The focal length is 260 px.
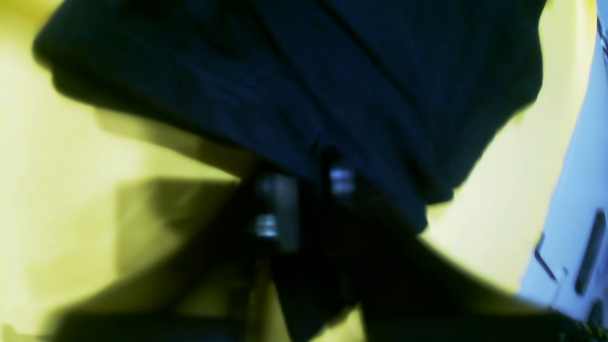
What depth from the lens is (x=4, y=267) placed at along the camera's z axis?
2.87 inches
